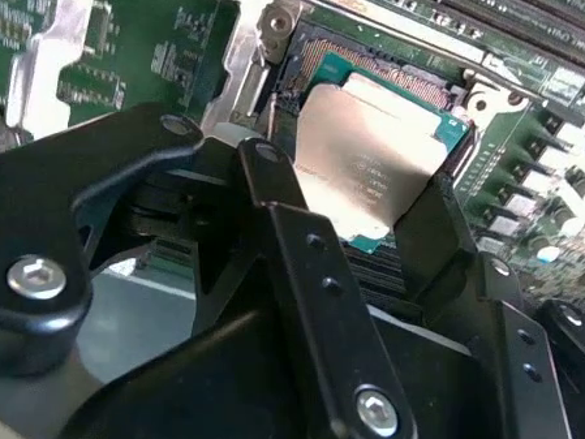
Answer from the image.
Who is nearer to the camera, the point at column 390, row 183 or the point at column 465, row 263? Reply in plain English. The point at column 465, row 263 is nearer the lens.
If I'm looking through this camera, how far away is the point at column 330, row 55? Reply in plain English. It's roughly 135 millimetres from the lens.
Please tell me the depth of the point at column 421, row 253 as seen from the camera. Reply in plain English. The point at column 421, row 253 sits about 141 millimetres away.
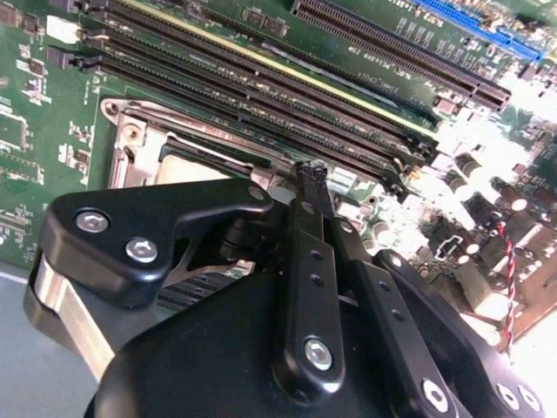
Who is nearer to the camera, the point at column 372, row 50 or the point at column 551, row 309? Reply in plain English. The point at column 372, row 50 is nearer the lens.
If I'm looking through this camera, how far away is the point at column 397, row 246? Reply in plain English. It's roughly 182 millimetres from the lens.
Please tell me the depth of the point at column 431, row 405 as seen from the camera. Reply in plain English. The point at column 431, row 405 sits about 62 millimetres away.
